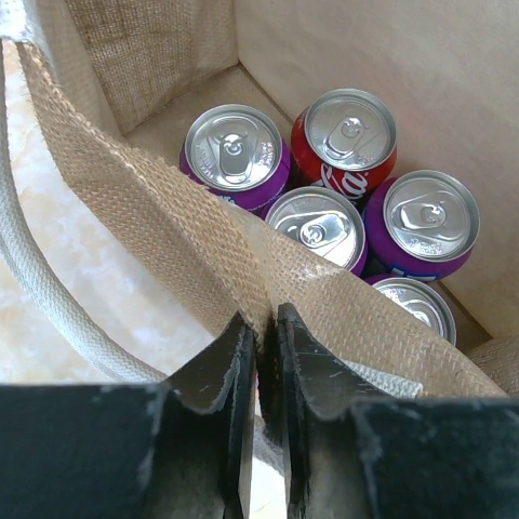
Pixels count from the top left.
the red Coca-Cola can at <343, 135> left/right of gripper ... right
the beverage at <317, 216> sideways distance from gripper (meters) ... 0.026 right
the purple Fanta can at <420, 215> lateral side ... right
